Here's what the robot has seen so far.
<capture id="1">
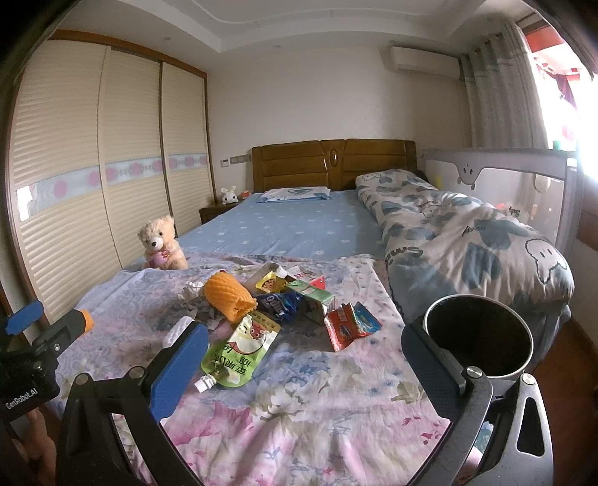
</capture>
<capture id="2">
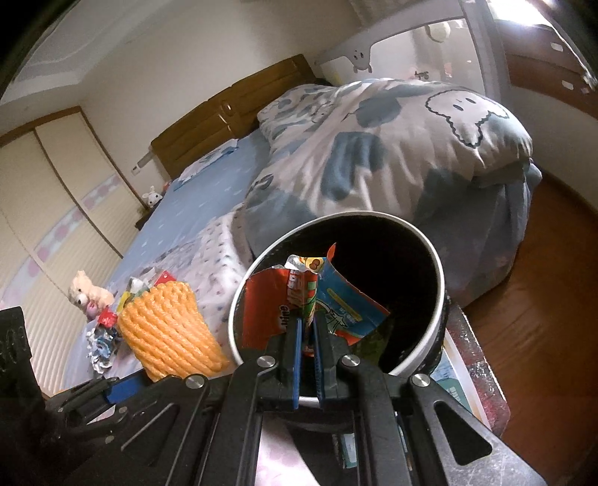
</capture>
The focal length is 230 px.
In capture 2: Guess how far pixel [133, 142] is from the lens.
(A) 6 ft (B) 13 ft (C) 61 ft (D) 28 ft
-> (A)
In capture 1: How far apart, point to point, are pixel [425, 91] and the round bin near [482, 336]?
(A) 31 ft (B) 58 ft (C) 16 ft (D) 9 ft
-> (D)
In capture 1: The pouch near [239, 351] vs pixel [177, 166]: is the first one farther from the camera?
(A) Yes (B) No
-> (B)
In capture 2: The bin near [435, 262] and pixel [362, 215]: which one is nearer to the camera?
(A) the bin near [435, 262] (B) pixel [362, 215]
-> (A)
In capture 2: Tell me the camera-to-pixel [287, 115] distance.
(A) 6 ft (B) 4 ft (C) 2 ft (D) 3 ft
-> (B)
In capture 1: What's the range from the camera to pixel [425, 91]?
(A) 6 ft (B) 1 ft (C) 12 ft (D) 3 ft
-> (A)
